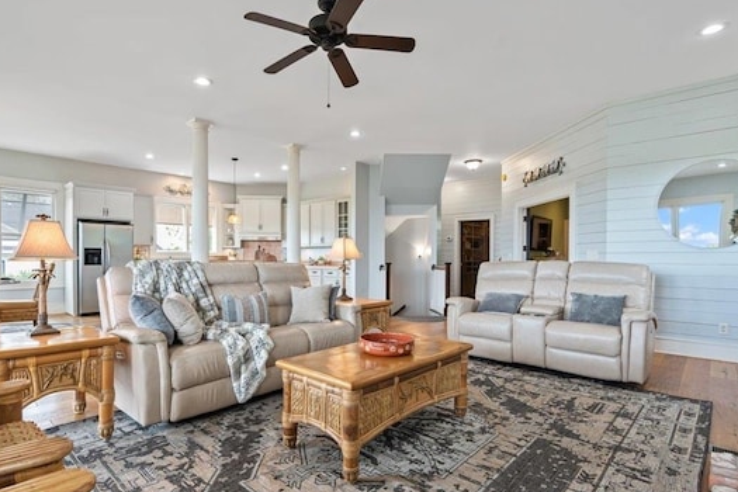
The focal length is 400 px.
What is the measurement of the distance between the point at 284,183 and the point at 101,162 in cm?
363

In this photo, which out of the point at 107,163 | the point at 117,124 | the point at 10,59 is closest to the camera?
the point at 10,59

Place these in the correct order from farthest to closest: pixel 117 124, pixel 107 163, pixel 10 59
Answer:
pixel 107 163 → pixel 117 124 → pixel 10 59

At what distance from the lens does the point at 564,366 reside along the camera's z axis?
3.70 metres

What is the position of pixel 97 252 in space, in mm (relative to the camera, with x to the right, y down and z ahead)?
(-4812, 117, 6791)

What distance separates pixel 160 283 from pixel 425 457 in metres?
2.36

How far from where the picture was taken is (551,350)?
3.75m

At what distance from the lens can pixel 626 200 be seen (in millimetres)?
4914

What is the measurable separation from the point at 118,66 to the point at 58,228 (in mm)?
1890

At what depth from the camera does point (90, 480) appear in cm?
87

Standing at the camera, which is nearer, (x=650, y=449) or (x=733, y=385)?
(x=650, y=449)

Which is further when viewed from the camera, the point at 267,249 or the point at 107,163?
the point at 267,249

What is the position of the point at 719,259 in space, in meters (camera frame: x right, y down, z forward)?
(3.63, 0.15, 4.44)

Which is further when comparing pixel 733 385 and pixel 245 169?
pixel 245 169

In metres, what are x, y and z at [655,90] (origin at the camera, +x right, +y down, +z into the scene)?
(3.06, -1.66, 4.60)

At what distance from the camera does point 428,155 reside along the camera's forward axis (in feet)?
22.4

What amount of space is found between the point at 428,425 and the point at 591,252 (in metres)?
3.82

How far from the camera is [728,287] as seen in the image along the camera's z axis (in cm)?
439

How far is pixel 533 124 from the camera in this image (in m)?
5.54

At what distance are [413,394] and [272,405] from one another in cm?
111

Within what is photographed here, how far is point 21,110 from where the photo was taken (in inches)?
179

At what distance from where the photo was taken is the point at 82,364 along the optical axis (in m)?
2.22

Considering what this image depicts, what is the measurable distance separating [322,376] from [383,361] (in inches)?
16.8
